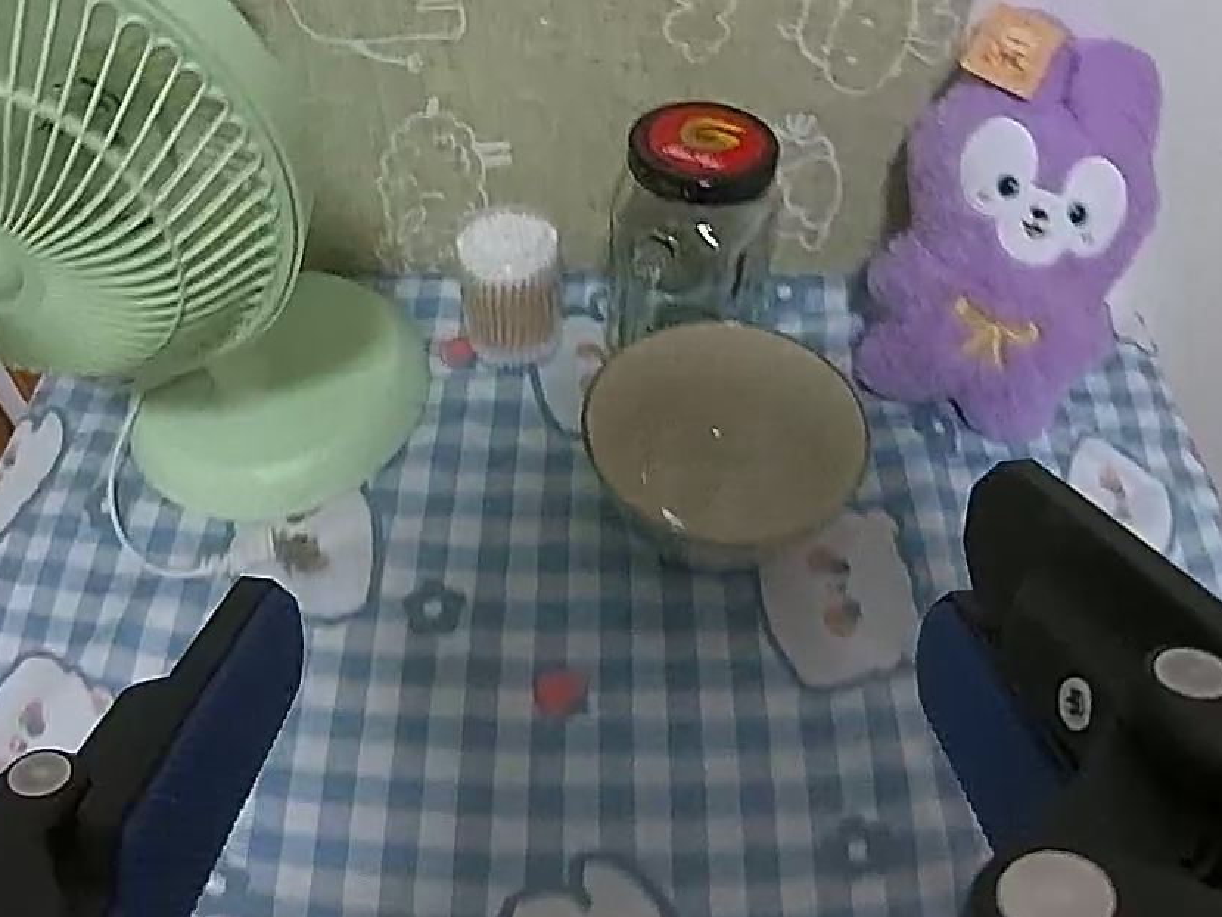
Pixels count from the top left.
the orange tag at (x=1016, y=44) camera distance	40.4 centimeters.
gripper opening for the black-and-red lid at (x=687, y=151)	7.0 centimeters.
